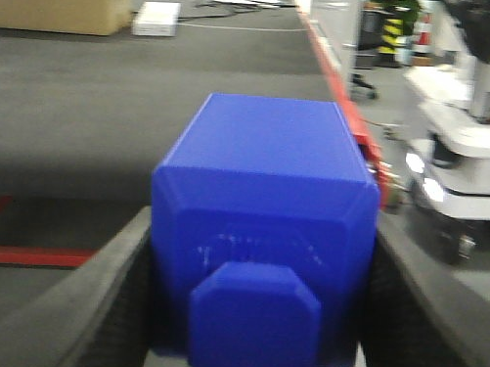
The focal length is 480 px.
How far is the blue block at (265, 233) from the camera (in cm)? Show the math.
Real span ≈ 4.6 cm
Endpoints: (150, 231), (374, 235)
Span in the image = √((374 - 150)² + (235 - 231)²) = 224 px
Depth = focal length × real span / span in the image = 480 × 4.6 / 224 = 9.9 cm
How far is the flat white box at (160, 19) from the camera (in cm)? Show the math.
Real span ≈ 16.0 cm
Endpoints: (134, 19), (177, 19)
Span in the image = 177 - 134 = 43 px
Depth = focal length × real span / span in the image = 480 × 16.0 / 43 = 178.6 cm
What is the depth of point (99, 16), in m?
1.697
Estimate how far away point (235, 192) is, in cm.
9.3
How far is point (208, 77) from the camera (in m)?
1.303
